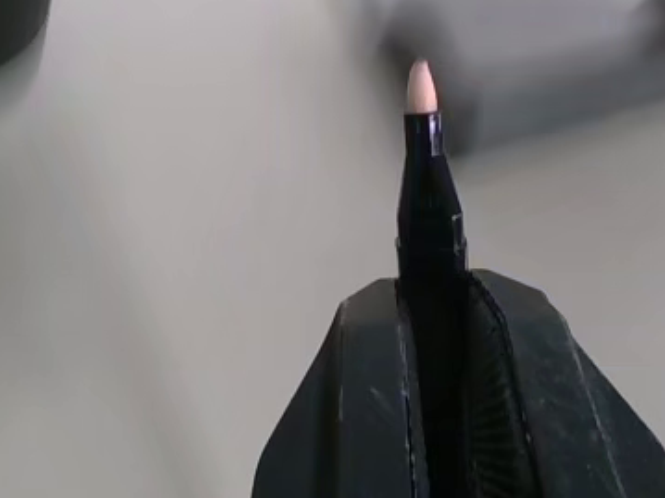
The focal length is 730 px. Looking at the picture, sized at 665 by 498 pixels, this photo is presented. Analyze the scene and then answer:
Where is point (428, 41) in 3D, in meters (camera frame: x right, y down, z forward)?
(0.036, -0.077, 0.265)

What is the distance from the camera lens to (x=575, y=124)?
28.1cm

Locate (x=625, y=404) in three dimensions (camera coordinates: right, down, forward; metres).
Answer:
(0.028, 0.015, 0.068)

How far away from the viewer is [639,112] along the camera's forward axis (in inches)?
11.81

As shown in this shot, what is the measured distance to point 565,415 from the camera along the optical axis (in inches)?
2.56

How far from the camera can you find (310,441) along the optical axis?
6.8 centimetres

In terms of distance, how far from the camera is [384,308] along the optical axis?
0.087 metres

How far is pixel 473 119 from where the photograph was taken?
0.261 metres

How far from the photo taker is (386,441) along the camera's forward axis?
0.064 meters

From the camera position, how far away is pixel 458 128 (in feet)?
0.842

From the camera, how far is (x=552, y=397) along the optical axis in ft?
0.219

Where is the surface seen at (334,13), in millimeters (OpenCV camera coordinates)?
(1, -83, 253)
